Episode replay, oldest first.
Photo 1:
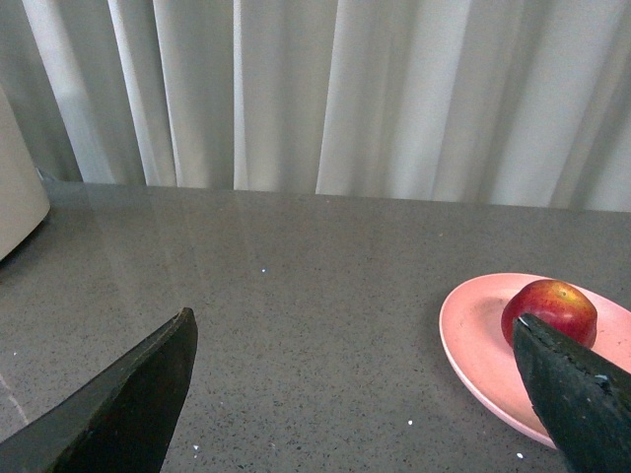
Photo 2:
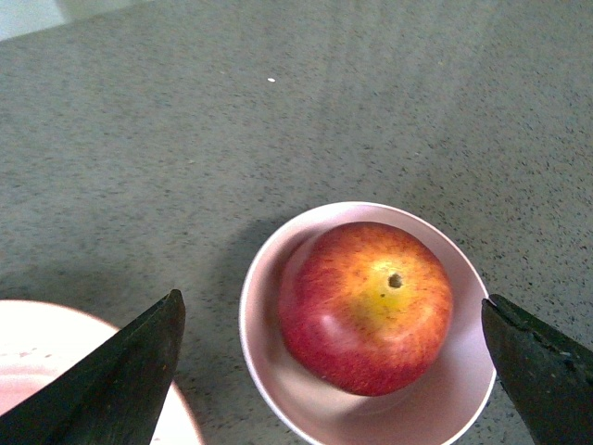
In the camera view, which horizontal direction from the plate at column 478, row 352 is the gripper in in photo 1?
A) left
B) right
A) left
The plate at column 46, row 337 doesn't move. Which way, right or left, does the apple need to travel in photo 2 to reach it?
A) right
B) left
B) left
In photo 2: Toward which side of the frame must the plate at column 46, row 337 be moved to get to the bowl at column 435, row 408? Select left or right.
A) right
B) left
A) right
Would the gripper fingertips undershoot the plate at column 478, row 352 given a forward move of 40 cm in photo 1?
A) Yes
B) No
B) No
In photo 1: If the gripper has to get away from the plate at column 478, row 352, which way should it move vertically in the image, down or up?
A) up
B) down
A) up
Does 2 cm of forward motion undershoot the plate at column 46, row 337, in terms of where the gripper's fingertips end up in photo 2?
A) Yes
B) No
A) Yes
